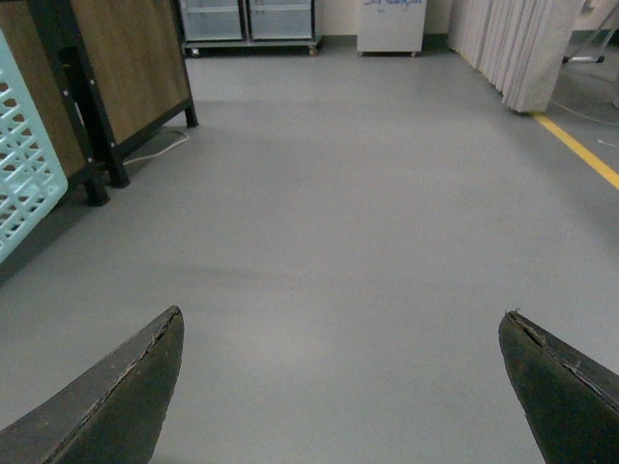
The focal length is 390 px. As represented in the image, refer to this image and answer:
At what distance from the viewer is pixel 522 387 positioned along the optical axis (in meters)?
0.089

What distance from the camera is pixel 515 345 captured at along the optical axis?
0.092 metres

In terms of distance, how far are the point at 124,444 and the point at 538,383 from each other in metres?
0.087

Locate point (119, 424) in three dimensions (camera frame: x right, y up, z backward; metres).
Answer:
(-0.036, -0.035, -0.072)

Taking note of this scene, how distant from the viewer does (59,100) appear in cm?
108.8

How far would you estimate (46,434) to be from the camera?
0.060 meters

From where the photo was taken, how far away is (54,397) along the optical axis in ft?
0.216

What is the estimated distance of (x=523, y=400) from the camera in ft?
0.293

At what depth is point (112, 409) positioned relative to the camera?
69mm

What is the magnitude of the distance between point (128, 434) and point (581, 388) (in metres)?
0.088

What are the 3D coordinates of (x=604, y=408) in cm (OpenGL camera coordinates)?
(5.3, -3.1, -6.8)

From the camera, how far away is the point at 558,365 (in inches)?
3.08

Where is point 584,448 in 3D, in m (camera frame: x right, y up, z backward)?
(0.052, -0.040, -0.073)

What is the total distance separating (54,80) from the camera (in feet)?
3.488
